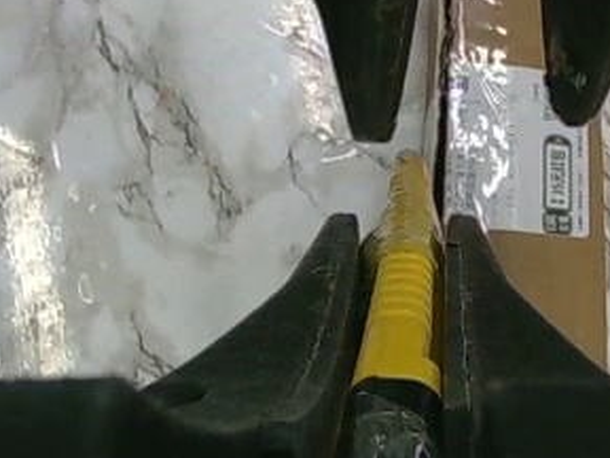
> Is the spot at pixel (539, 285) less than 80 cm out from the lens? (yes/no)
yes
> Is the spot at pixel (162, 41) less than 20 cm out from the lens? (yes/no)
no
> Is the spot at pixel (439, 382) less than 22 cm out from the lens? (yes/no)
yes
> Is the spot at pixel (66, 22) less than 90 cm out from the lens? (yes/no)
yes
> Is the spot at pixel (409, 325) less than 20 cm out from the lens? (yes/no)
yes
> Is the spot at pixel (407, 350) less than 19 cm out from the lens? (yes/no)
yes
